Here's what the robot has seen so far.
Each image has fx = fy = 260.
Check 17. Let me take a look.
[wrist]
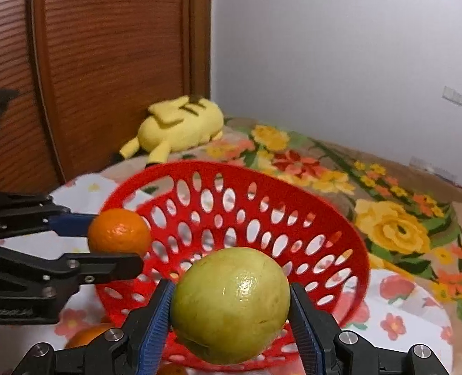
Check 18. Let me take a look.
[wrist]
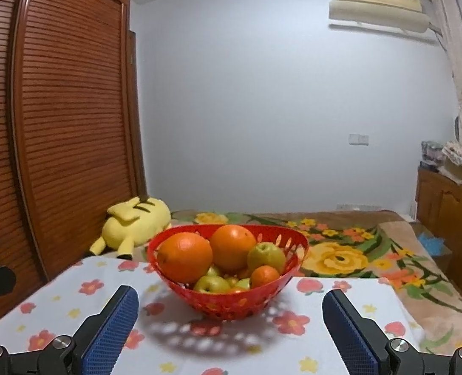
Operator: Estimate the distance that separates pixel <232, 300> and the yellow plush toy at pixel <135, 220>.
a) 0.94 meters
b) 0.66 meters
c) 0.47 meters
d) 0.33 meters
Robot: a)
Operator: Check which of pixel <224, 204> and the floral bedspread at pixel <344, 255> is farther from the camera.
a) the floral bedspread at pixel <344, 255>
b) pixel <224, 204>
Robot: b)
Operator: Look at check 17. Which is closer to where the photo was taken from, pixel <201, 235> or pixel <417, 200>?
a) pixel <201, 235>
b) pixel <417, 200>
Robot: a)
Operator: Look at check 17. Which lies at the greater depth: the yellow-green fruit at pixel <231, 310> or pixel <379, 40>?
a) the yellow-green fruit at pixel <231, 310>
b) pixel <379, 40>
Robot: b)
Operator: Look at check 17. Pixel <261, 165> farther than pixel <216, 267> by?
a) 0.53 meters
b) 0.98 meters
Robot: b)
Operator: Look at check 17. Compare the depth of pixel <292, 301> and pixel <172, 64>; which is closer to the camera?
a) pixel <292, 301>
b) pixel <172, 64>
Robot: a)
